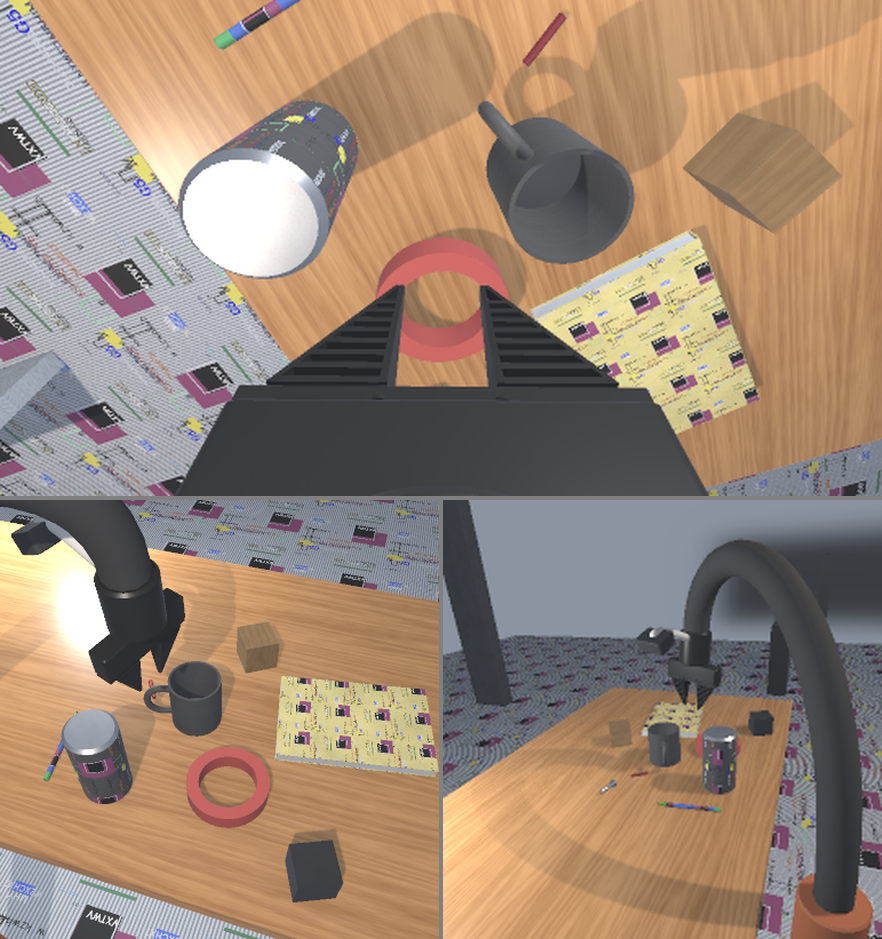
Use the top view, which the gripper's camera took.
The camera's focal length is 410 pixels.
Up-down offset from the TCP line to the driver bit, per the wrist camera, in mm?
up 87 millimetres

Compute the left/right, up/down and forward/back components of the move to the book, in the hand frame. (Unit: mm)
right 194 millimetres, then down 154 millimetres, then forward 142 millimetres

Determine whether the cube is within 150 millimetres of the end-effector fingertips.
no

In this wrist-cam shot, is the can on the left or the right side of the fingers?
left

